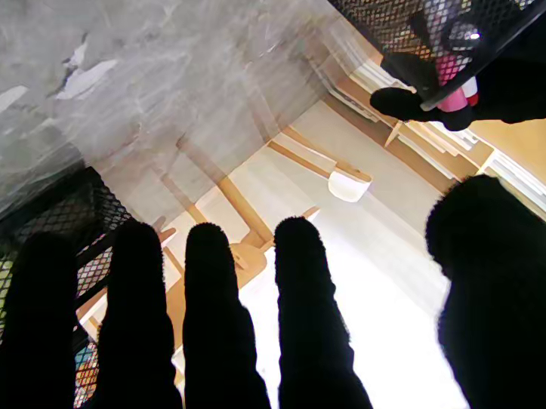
Along the camera's viewing axis, point [53, 5] is 11.0 cm out.
The estimated depth of point [99, 142] from the camera is 19.6 cm.
The depth of point [104, 147] minus the depth of point [36, 106] comes out to 6.8 cm.
